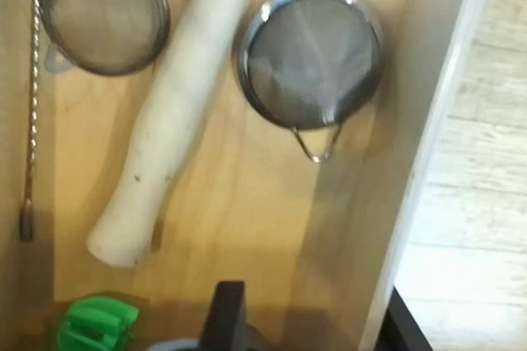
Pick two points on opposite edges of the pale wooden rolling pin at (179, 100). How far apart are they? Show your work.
Actual span: about 3.6 cm
Opposite edges: (150, 89), (205, 111)
Span in the image = sqrt((205 - 150)^2 + (111 - 89)^2) = 59 px
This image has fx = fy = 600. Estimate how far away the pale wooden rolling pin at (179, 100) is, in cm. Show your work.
Depth = focal length * actual span / span in the image = 600 * 3.6 / 59 = 36.6 cm
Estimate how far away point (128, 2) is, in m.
0.370
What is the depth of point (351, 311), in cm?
44.9
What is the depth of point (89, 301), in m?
0.449
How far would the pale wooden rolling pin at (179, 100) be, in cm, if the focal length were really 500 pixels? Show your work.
Depth = focal length * actual span / span in the image = 500 * 3.6 / 59 = 30.5 cm
